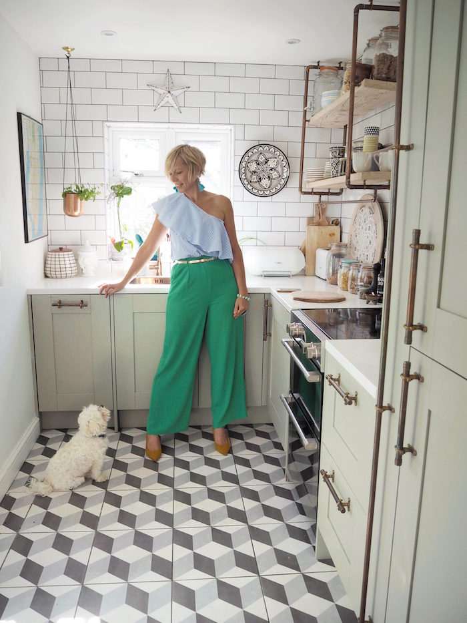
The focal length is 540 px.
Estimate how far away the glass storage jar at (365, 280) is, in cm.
287.5
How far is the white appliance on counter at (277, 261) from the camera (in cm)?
347.7
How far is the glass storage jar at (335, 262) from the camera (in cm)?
333.0
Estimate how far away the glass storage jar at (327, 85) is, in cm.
325.2
